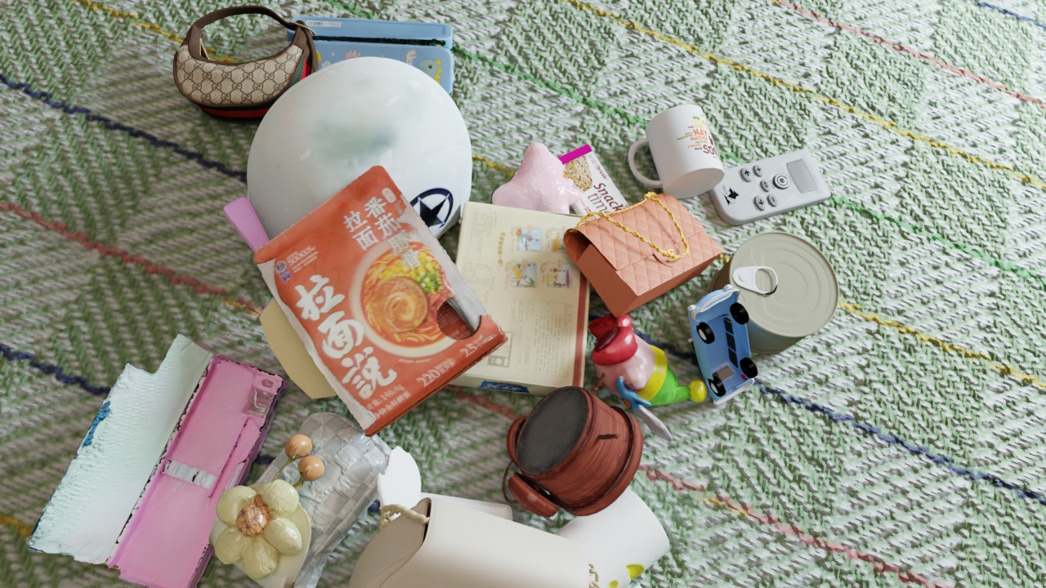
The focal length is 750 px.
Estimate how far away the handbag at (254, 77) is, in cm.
89.2
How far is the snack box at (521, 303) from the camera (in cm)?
84.2
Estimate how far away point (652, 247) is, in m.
0.818
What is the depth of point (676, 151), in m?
0.892
